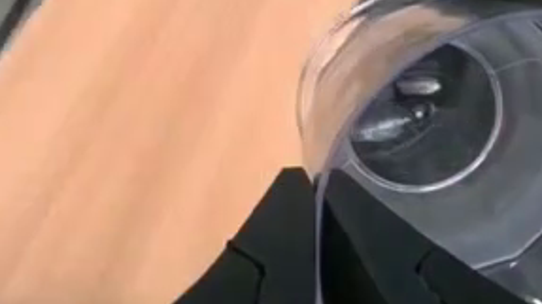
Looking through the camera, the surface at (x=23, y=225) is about 10.5 in away.
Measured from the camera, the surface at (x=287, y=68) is 11.3 in away.
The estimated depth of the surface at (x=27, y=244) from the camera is 10.2 in.
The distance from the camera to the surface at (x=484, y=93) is 6.0 in.
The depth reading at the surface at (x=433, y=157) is 6.1 in.
